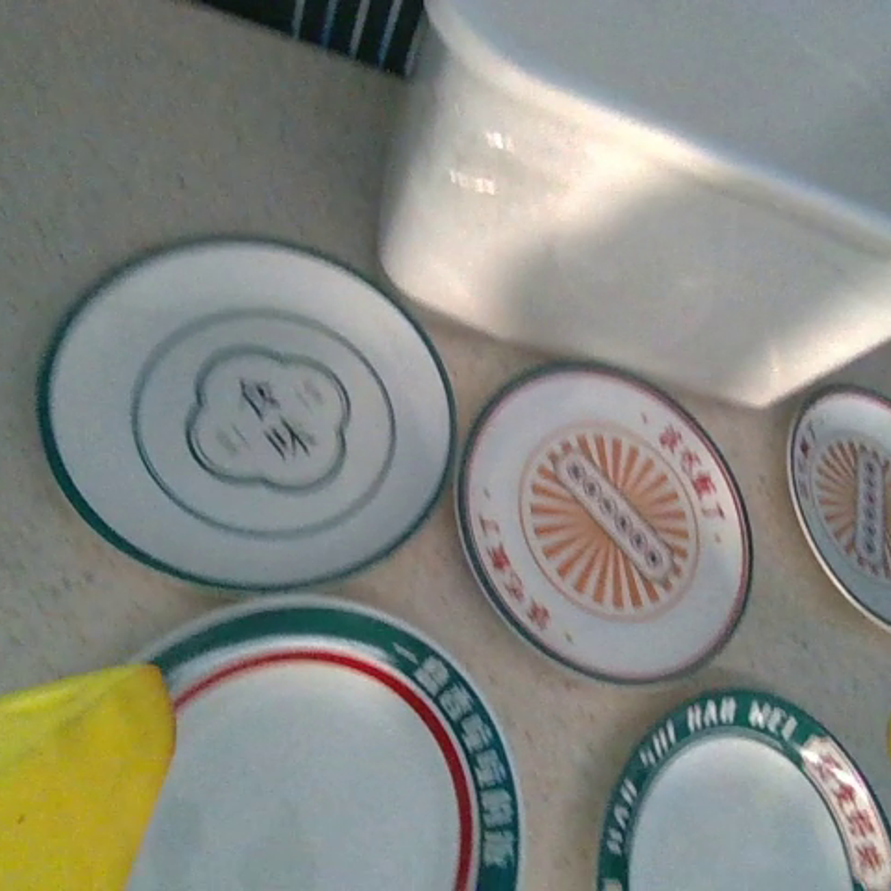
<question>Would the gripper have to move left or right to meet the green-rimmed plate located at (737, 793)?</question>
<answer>Right</answer>
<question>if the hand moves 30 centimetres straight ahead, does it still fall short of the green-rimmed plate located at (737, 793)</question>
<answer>No</answer>
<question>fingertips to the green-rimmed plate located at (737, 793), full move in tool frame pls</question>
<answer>Right: 10.5 centimetres, down: 24.4 centimetres and forward: 17.4 centimetres</answer>
